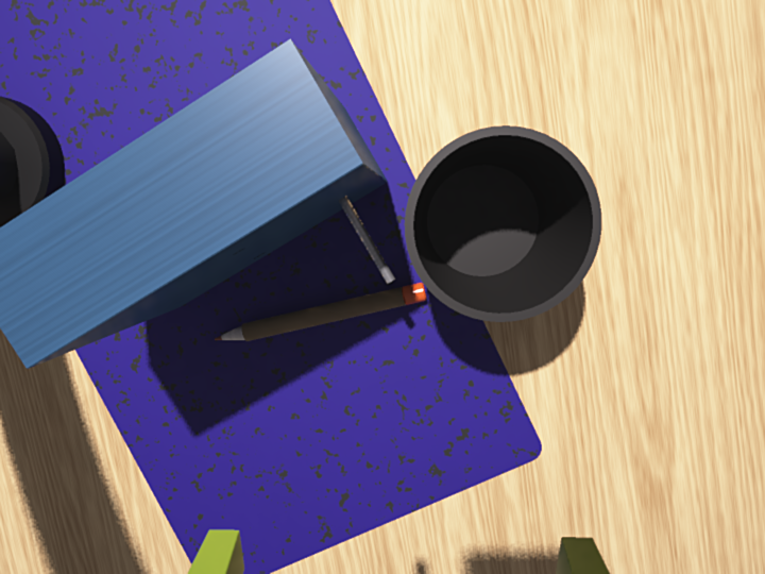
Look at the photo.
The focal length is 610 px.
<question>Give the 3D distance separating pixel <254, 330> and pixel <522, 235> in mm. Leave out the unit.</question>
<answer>183</answer>
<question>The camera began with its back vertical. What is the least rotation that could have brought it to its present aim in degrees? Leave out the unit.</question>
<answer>82</answer>
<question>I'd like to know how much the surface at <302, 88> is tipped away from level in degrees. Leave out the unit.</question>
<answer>0</answer>
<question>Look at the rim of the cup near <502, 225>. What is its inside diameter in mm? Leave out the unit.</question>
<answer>85</answer>
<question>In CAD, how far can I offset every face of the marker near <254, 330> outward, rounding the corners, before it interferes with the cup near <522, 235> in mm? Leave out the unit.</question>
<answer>14</answer>
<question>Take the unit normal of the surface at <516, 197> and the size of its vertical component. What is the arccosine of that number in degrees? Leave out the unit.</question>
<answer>0</answer>
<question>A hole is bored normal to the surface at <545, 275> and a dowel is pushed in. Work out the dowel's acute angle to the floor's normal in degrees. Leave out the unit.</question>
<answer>87</answer>
